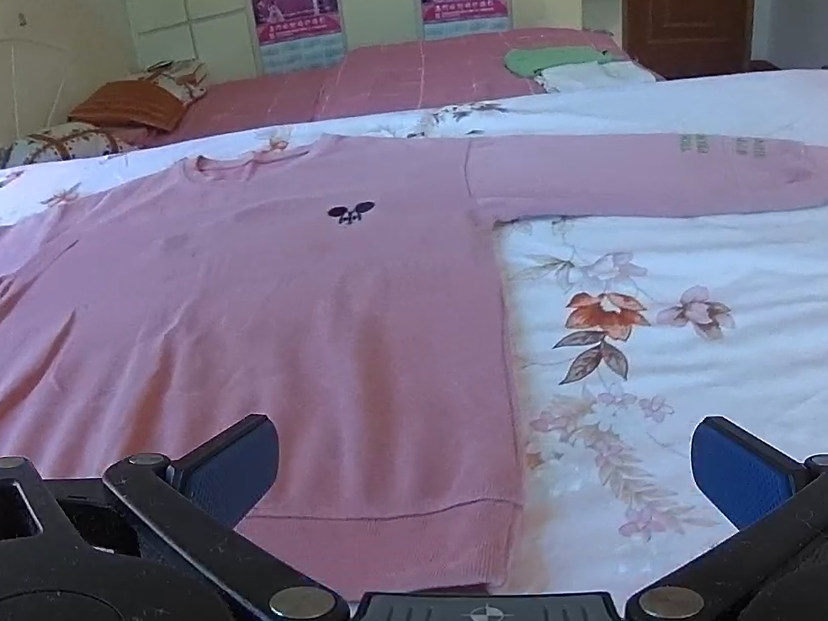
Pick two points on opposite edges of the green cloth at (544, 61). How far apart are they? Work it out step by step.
True span ≈ 32.2 cm
Edges: (504, 64), (612, 57)
Span in pixels = √((612 - 504)² + (64 - 57)²) = 108 px
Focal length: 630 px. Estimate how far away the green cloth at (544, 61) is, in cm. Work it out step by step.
Depth = focal length × true span / span in pixels = 630 × 32.2 / 108 = 187.8 cm
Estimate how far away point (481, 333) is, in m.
0.383
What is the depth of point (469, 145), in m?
0.655
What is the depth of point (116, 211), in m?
0.612
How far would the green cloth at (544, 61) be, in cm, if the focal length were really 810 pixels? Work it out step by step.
Depth = focal length × true span / span in pixels = 810 × 32.2 / 108 = 241.5 cm
